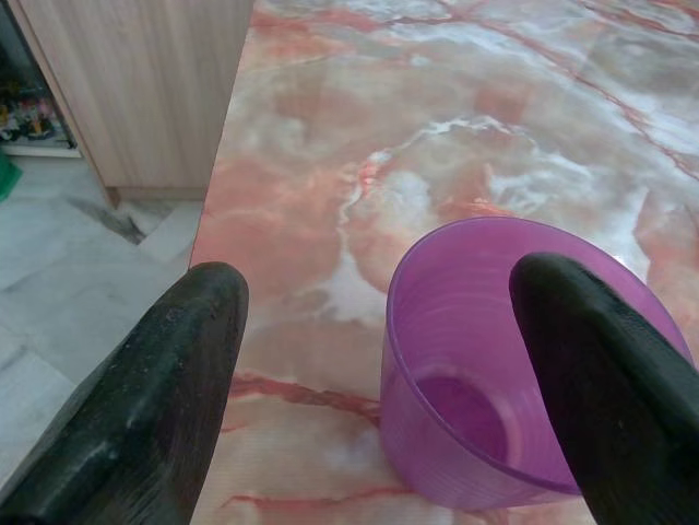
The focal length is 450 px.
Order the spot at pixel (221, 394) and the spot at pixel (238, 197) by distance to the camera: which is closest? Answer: The spot at pixel (221, 394), I think.
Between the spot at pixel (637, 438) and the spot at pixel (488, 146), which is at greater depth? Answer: Probably the spot at pixel (488, 146).
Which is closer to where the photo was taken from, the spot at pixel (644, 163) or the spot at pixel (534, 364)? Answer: I'd say the spot at pixel (534, 364).
